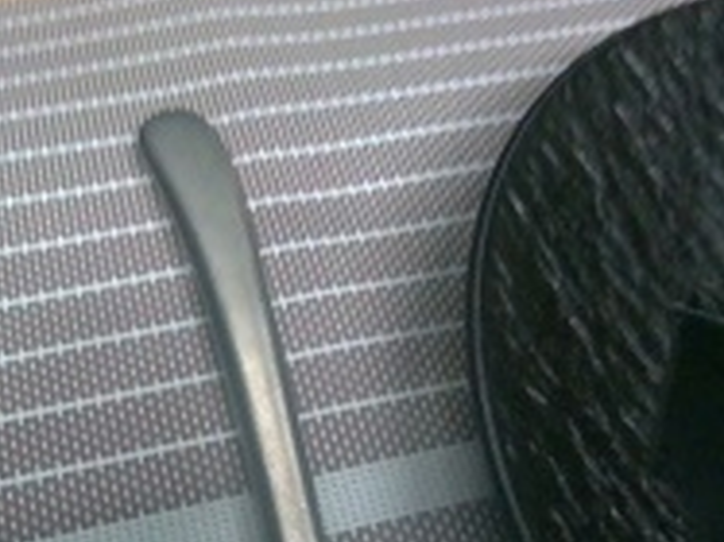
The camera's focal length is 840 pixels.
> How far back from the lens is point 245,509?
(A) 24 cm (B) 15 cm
(B) 15 cm
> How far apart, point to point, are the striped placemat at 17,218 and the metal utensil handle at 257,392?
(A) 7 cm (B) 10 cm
(A) 7 cm
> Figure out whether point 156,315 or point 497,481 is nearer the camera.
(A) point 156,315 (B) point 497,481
(B) point 497,481
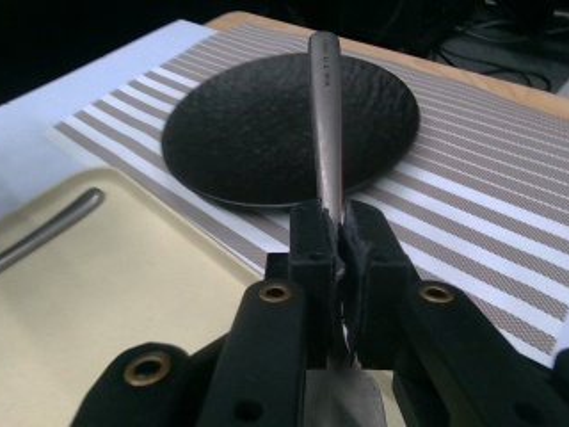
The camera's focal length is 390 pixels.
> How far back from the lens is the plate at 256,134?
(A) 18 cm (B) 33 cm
(B) 33 cm
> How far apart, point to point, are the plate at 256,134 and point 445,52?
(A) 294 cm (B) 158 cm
(B) 158 cm
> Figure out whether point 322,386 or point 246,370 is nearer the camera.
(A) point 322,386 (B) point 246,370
(B) point 246,370
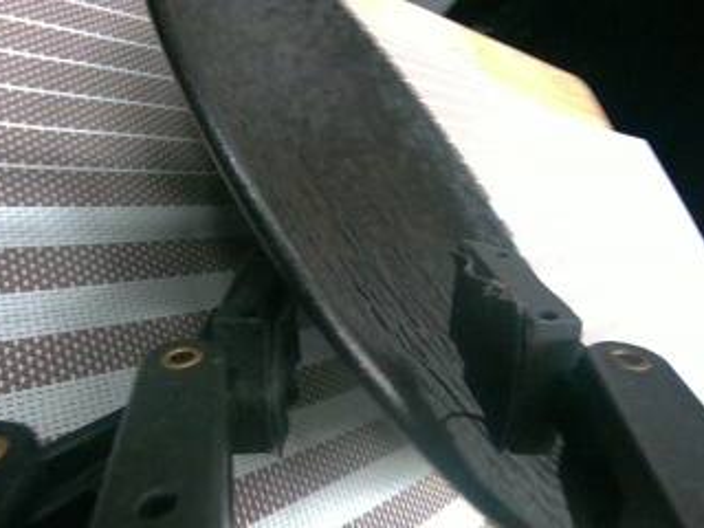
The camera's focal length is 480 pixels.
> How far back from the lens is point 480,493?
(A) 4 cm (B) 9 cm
(B) 9 cm
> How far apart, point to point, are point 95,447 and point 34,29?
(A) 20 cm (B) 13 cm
(B) 13 cm
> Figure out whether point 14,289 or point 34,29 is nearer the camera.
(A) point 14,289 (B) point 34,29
(A) point 14,289
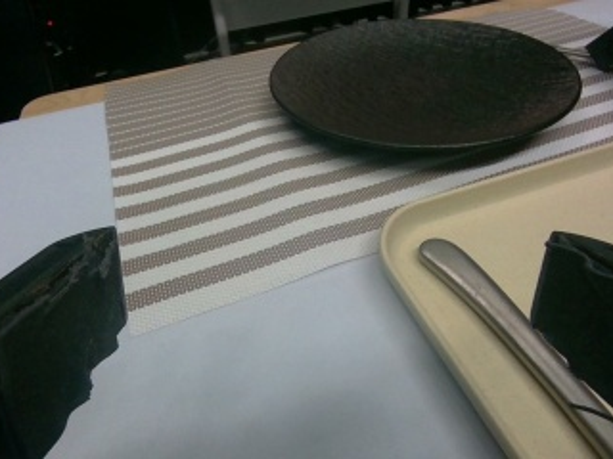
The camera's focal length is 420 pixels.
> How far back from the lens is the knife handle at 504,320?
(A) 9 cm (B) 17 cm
(B) 17 cm
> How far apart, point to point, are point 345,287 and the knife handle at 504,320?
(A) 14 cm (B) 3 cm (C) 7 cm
(C) 7 cm
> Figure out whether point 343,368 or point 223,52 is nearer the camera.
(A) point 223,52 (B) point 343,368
(B) point 343,368
